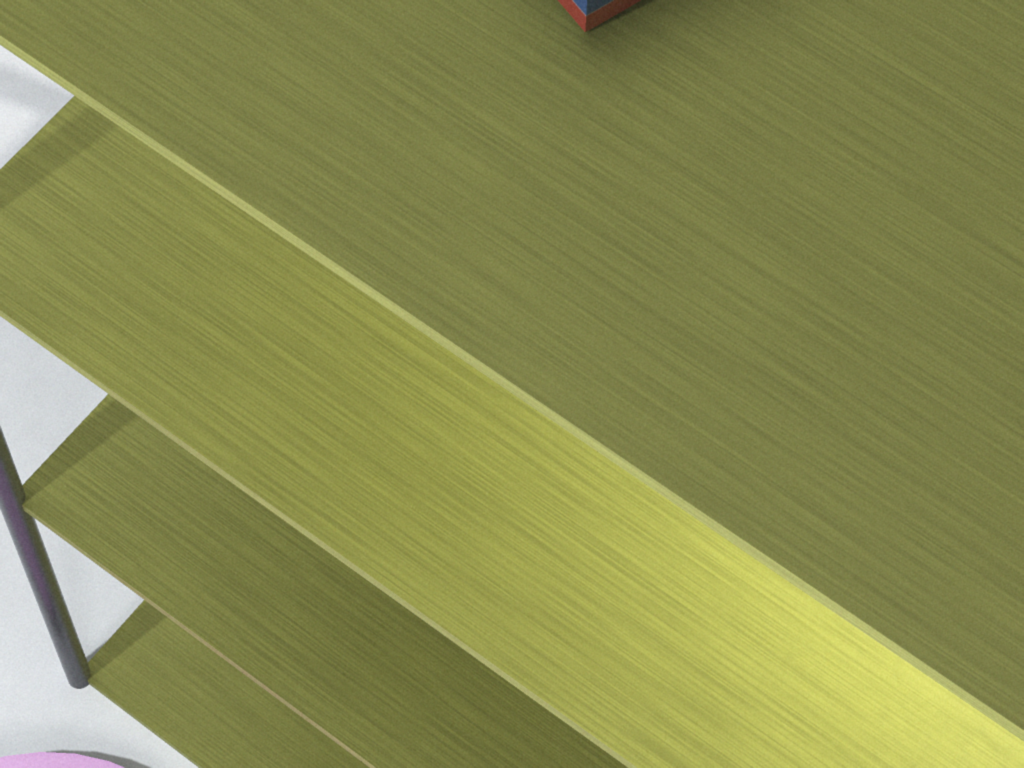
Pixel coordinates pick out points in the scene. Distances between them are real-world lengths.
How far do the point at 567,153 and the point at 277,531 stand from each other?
0.42 metres

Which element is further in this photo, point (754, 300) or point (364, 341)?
point (364, 341)

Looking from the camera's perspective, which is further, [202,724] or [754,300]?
[202,724]

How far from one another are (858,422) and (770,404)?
0.073 ft

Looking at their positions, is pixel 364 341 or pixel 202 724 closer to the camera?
pixel 364 341

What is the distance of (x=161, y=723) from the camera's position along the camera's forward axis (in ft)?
4.06

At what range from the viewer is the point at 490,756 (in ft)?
3.35

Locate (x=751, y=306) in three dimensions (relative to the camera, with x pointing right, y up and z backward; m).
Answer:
(0.061, 0.020, -0.661)

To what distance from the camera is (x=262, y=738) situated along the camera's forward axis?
48.60 inches

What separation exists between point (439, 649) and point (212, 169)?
1.319 feet

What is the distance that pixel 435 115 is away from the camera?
687 millimetres

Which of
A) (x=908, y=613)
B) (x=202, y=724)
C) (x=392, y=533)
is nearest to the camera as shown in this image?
(x=908, y=613)

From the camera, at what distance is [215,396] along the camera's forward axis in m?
0.87

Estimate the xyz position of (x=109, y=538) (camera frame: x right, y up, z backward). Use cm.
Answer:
(-16.4, -6.3, -106.4)

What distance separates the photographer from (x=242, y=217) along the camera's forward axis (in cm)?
90.3

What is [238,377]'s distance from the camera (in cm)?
87.5

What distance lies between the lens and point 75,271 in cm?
89.3

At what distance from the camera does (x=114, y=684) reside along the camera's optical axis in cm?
124.6

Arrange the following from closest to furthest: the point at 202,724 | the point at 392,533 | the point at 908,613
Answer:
the point at 908,613
the point at 392,533
the point at 202,724

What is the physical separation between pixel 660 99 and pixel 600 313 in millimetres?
67

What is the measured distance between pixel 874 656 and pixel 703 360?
211 millimetres

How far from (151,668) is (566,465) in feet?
1.47

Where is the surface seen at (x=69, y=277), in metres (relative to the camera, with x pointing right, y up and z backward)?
(-0.151, 0.036, -0.892)
